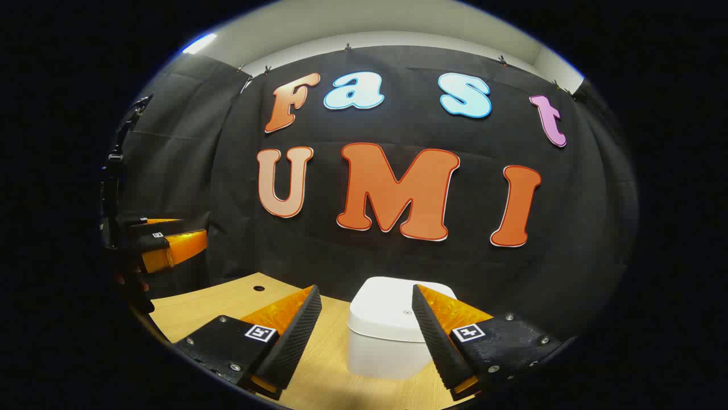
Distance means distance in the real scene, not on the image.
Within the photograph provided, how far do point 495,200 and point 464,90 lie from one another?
458mm

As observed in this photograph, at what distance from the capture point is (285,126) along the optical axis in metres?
0.63

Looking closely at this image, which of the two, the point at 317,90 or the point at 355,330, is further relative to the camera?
the point at 317,90

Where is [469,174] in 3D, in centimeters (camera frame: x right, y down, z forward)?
(31.3, -12.1, 47.5)

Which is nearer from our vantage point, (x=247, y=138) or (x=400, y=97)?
(x=400, y=97)

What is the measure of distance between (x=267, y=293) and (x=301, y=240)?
0.31m

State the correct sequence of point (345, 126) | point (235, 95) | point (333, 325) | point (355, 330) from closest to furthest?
point (355, 330) < point (333, 325) < point (345, 126) < point (235, 95)

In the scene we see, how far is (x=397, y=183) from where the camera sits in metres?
0.53

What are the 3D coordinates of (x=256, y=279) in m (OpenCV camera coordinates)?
(-0.524, 0.382, 0.707)

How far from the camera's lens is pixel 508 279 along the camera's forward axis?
1.537ft

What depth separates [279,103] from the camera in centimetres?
64.2

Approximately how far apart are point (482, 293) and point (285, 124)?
1082mm

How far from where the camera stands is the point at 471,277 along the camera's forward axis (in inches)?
20.27

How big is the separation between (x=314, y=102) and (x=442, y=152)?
0.53 metres

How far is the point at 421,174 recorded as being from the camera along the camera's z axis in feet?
1.67

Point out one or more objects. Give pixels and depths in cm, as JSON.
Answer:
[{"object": "white garbage bin", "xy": [387, 336], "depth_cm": 21.6}]

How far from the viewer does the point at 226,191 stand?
2.270ft

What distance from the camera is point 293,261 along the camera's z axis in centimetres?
69.6
